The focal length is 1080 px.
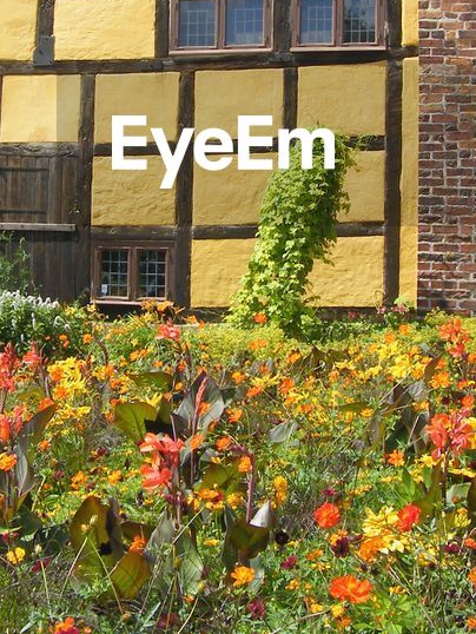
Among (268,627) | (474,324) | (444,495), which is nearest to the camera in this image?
(268,627)

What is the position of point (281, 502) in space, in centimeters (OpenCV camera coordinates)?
(14, 61, 378)

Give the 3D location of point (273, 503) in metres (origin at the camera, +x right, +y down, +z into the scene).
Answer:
(0.12, 0.60, 3.67)

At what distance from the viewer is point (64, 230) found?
11.1 meters

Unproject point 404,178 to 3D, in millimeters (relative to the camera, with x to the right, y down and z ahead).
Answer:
(1609, -1331, 10353)

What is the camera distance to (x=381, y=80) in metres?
10.3

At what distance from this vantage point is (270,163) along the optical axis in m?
10.6

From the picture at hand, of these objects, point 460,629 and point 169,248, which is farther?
point 169,248

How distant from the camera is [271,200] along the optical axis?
9930 mm

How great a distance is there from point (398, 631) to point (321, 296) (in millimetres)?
7418

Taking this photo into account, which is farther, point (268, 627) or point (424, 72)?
point (424, 72)

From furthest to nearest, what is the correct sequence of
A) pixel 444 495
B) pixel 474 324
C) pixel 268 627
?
pixel 474 324 > pixel 444 495 > pixel 268 627

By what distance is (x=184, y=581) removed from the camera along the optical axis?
3096mm

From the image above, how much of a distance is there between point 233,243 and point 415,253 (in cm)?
178

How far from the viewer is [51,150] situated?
36.3 feet

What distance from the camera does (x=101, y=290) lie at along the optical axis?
11132mm

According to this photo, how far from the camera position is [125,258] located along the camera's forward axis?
36.4 ft

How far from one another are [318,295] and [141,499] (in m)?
6.61

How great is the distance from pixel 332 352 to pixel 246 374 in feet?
3.61

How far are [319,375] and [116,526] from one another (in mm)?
3129

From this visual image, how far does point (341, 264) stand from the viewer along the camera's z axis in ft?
34.5

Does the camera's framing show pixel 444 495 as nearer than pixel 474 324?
Yes

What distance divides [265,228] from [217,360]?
3.20 m
